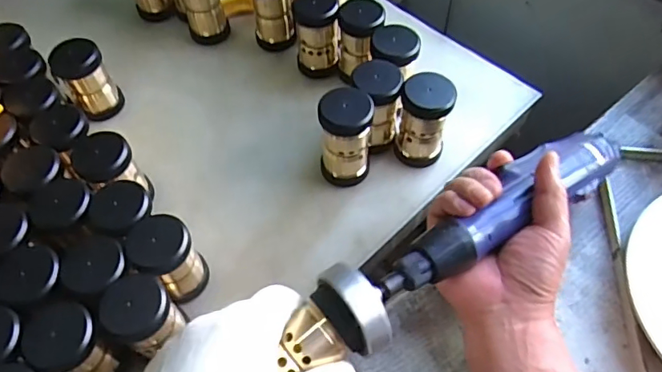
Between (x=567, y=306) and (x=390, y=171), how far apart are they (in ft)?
0.626

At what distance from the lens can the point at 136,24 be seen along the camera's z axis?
0.607 m

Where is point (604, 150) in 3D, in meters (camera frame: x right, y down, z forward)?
(0.220, -0.029, 0.413)

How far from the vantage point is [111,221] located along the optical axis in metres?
0.385

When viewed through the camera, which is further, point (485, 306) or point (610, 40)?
point (610, 40)

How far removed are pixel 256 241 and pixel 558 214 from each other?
246mm

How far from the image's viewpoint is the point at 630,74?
59.6 cm

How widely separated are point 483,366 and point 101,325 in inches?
10.10

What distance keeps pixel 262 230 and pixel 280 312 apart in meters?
0.145

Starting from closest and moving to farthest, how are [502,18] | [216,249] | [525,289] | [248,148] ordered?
[525,289], [216,249], [248,148], [502,18]

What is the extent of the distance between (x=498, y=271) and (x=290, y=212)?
0.630ft

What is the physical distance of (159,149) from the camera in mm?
511

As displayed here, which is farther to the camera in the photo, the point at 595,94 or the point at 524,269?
the point at 595,94

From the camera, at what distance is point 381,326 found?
1.043 feet

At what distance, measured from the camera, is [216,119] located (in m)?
0.535

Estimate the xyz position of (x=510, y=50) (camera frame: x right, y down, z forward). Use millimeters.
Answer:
(242, -183, 692)

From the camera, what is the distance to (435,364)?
15.46 inches

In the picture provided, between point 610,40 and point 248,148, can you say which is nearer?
point 248,148

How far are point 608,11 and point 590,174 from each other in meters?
0.263

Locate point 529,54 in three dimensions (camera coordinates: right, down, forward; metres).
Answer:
(0.259, -0.171, 0.672)

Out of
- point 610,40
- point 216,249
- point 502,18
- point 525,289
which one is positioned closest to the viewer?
point 525,289

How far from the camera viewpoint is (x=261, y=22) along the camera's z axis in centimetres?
55.9

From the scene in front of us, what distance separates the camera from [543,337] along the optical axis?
1.137ft
